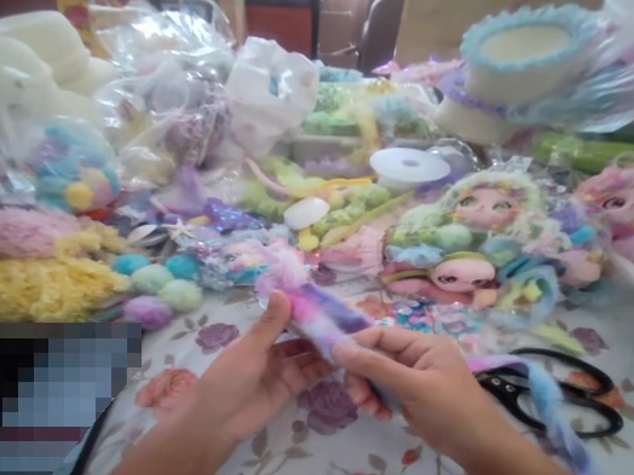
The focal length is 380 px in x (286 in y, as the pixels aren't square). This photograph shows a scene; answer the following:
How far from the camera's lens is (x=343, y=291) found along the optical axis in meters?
0.383

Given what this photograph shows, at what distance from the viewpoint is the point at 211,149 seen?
0.541 metres

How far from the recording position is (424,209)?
40.1 centimetres

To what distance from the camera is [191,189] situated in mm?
457

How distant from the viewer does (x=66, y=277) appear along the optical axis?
0.313 metres

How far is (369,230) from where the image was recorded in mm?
398

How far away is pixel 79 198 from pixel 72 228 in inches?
1.51

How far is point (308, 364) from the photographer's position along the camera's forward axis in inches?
10.52

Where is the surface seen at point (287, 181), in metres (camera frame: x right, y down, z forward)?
(-0.032, -0.079, 0.457)

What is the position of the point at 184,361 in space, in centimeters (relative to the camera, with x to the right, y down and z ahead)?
(-11.1, 13.6, 29.7)

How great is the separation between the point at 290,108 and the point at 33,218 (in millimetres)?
325

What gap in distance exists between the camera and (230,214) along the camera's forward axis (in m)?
0.439

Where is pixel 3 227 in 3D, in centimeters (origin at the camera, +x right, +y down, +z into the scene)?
(-24.8, -0.8, 31.6)

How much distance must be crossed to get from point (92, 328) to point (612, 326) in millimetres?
542

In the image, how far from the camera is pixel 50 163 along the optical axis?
38.2 centimetres

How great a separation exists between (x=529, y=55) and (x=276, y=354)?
0.499 meters

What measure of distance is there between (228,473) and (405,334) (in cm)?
17.5

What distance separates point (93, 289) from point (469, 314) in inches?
13.34
